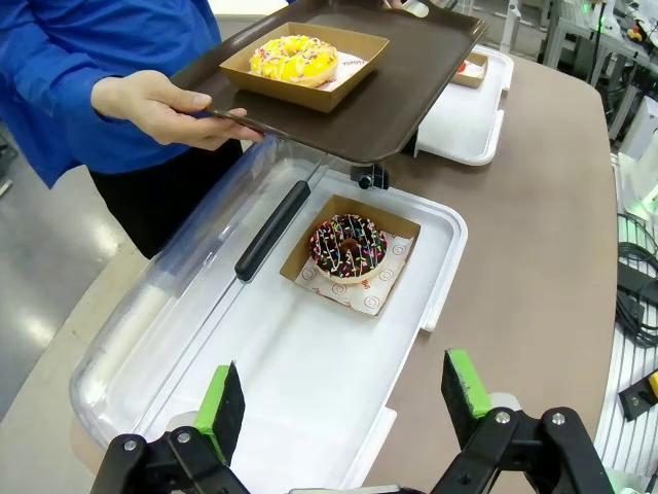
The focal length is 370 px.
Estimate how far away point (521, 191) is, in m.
0.538
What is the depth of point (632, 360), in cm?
50.4
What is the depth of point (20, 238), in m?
1.749
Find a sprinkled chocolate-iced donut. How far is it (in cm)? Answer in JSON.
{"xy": [348, 246], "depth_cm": 44.7}
